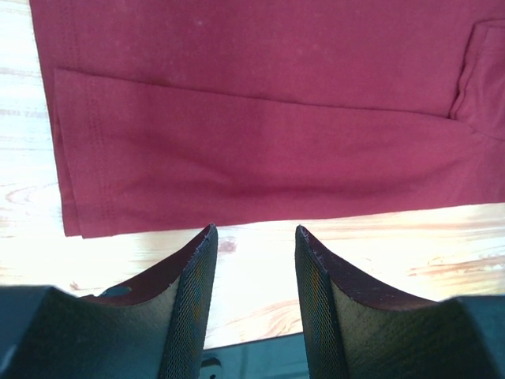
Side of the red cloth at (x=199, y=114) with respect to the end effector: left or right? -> That's left.
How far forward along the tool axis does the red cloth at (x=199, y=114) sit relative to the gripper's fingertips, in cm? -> Looks like 12.4 cm.
